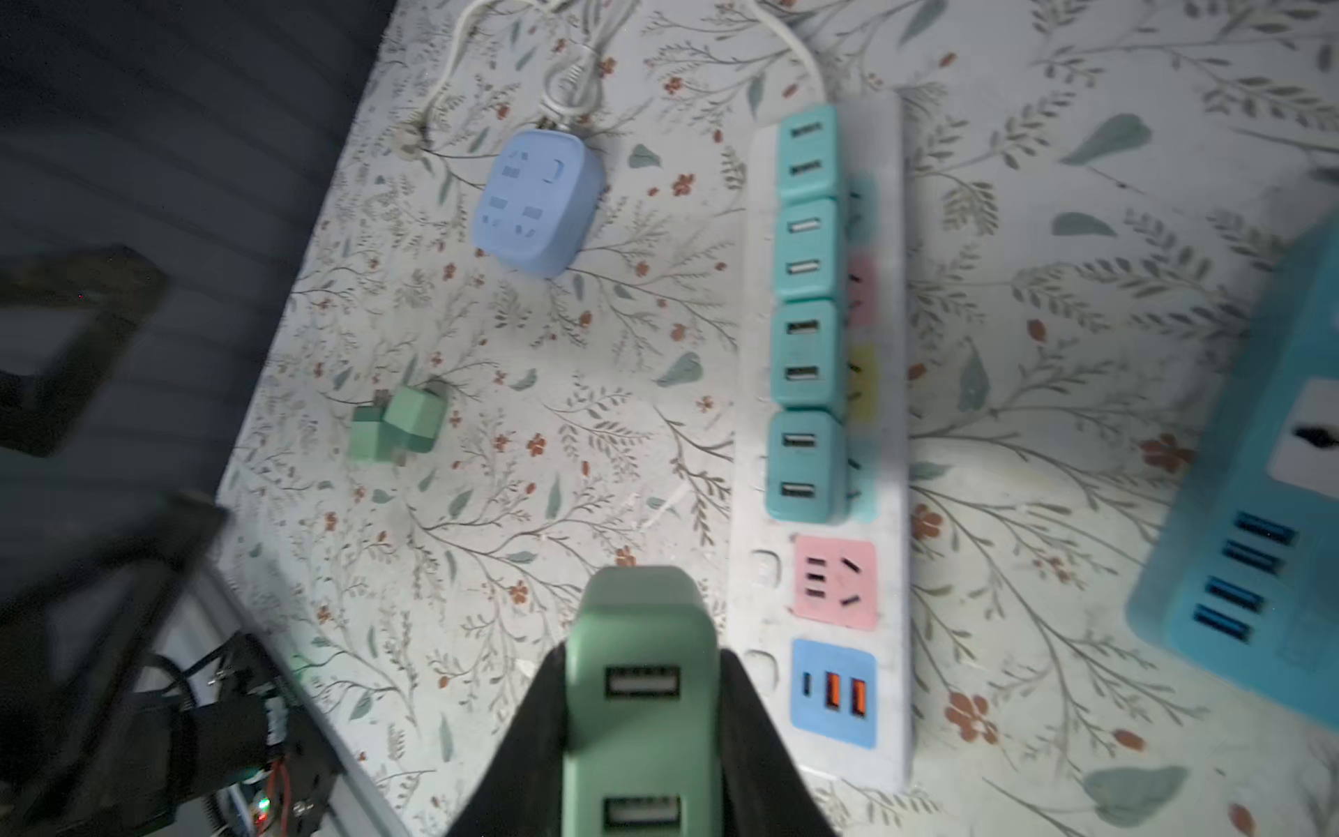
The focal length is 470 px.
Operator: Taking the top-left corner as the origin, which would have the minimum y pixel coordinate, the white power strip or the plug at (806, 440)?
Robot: the plug
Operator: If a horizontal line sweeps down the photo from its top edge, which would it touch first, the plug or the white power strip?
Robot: the plug
